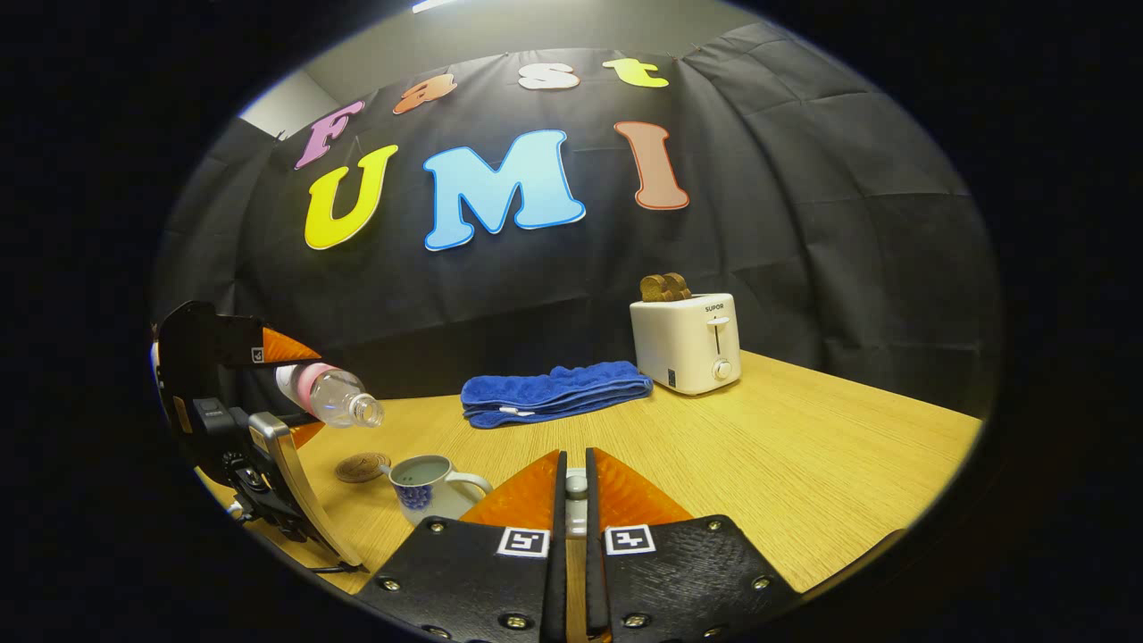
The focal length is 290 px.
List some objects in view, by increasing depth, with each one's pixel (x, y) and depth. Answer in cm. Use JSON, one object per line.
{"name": "white blue mug", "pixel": [424, 486], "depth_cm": 15.5}
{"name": "brown oval object", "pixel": [362, 467], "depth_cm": 26.0}
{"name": "white toaster", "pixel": [690, 346], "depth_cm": 39.5}
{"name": "blue towel", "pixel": [488, 402], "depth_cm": 46.1}
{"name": "brown oval object", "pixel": [652, 288], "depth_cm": 51.1}
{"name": "blue letter M", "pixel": [533, 164], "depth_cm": 59.7}

